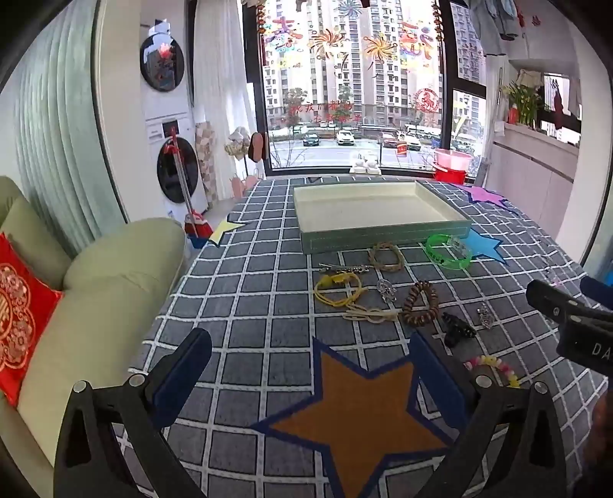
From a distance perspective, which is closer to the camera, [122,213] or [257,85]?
[122,213]

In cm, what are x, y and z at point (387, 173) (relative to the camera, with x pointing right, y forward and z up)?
(73.7, 201.4, 82.7)

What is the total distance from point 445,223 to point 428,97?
2.12 meters

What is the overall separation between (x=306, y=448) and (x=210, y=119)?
221.1 cm

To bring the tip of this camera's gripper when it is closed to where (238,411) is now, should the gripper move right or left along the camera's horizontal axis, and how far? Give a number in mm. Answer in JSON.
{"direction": "left", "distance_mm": 56}

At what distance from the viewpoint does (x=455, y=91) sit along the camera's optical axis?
1.45 metres

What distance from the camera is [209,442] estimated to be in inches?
5.13

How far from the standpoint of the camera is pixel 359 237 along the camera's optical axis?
1.042 feet

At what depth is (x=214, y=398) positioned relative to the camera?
16.3 centimetres

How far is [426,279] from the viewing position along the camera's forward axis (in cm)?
26.9

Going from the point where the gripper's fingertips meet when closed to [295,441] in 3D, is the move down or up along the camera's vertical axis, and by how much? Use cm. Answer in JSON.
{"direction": "down", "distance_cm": 9.6}

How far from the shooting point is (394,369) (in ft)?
0.59

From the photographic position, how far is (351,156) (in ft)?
6.73

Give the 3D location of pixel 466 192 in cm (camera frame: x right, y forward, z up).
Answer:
(43.6, 52.9, 19.2)

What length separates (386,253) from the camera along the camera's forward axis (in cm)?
32.0

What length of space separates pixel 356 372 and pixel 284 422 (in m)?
0.07

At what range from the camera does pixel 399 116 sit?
1.76 metres

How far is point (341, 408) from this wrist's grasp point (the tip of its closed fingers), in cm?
8.6

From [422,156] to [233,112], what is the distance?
1.80 m

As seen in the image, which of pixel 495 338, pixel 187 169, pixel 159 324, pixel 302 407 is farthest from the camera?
pixel 187 169

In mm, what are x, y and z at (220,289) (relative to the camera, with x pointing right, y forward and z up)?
(-109, 276, -34)

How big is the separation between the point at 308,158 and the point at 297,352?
7.146ft

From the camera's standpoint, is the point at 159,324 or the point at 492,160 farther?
the point at 492,160

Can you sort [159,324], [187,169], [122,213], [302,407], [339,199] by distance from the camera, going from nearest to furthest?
[302,407]
[159,324]
[339,199]
[122,213]
[187,169]

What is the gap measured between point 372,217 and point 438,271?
163mm

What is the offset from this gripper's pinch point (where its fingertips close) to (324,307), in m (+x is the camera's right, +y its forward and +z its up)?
(0.016, 0.116, -0.013)

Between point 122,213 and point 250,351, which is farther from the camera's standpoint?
point 122,213
